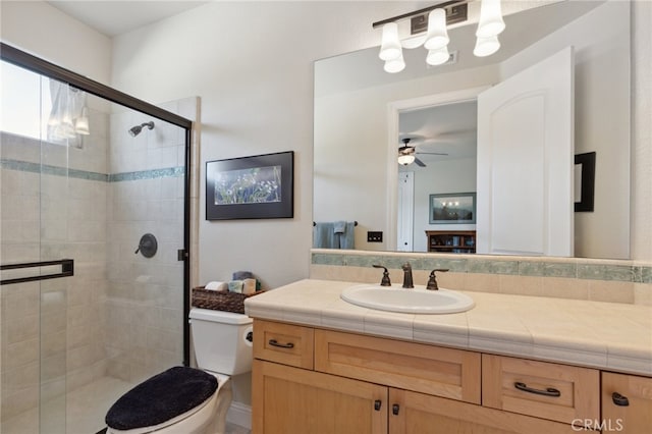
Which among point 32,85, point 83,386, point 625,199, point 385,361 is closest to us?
point 385,361

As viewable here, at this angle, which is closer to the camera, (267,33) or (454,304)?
(454,304)

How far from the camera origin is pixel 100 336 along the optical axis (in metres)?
2.14

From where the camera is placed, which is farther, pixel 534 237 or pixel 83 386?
pixel 83 386

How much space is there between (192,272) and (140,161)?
942 millimetres

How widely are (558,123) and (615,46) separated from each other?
1.10 feet

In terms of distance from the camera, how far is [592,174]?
3.81 feet

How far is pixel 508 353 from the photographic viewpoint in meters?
0.79

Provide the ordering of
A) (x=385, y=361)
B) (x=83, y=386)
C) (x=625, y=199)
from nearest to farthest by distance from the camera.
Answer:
(x=385, y=361) → (x=625, y=199) → (x=83, y=386)

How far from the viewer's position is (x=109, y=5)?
204cm

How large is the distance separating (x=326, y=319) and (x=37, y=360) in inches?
70.8

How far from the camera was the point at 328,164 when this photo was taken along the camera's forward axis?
64.1 inches

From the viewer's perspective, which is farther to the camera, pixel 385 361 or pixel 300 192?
pixel 300 192

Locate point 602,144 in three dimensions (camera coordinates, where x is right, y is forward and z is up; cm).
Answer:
(109, 115, 29)

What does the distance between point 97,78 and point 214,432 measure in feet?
8.75

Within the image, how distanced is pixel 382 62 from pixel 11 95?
196 centimetres

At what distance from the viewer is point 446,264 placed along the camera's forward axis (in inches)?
53.9

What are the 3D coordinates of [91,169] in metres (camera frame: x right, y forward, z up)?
(-1.70, 2.11, 0.34)

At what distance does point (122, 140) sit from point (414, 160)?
6.96ft

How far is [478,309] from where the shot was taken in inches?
40.7

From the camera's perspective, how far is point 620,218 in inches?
43.9

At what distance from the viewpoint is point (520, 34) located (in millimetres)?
1288

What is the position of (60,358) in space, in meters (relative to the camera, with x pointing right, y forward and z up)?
(-1.54, 1.69, -0.82)
